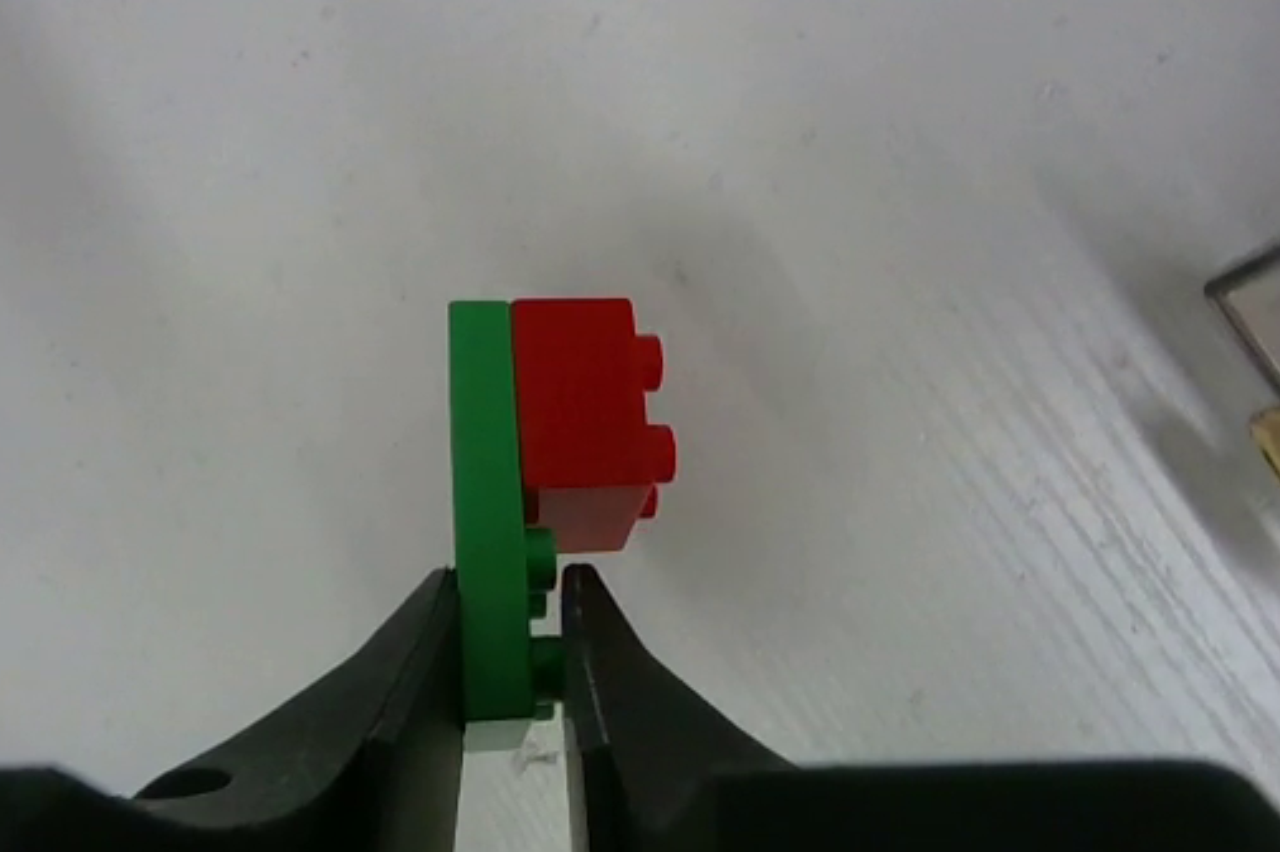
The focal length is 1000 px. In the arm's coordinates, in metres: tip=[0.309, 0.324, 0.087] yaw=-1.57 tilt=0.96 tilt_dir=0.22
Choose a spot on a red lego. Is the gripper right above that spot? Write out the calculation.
Red lego: pixel (588, 372)
Spot straight below the gripper: (516, 583)
Offset right in the picture: about 0.012 m
Offset up in the picture: about 0.031 m
Picture right, in the arm's axes = (cos(yaw), sin(yaw)) = (cos(-1.57), sin(-1.57)) = (0.001, -1.000)
Picture up, in the arm's axes = (-sin(yaw), cos(yaw)) = (1.000, 0.001)
Move = offset right * picture right + offset up * picture up = 0.012 * (0.001, -1.000) + 0.031 * (1.000, 0.001) = (0.031, -0.012) m
Goal = tip + move = (0.309, 0.324) + (0.031, -0.012) = (0.340, 0.312) m
Length of the move = sqrt(0.031^2 + (-0.012)^2) = 0.033 m
Lined up (within 0.02 m)? 0.033 >= 0.02, so no
